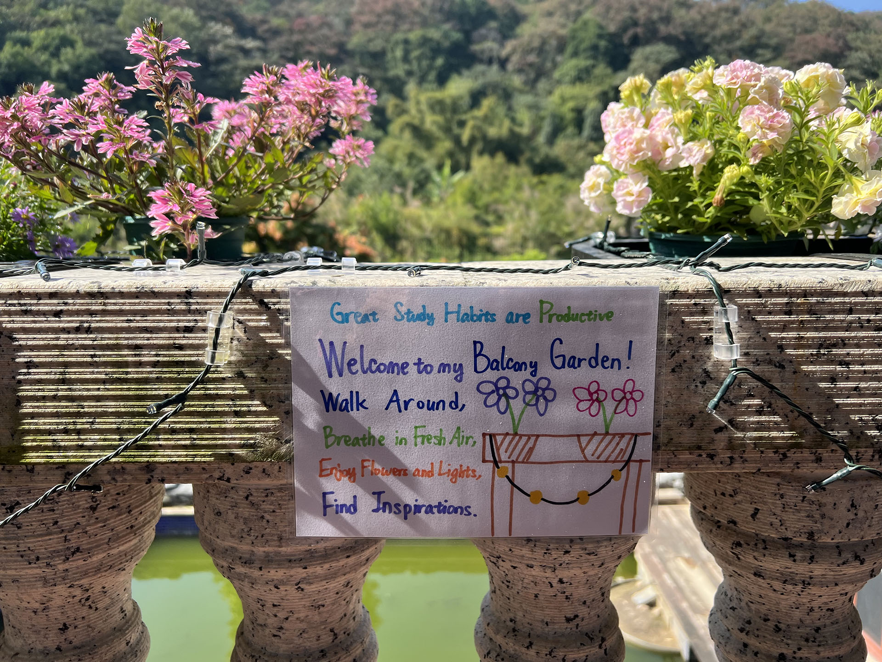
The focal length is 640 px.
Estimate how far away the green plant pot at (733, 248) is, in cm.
98.2
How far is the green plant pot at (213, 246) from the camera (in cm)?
100.3
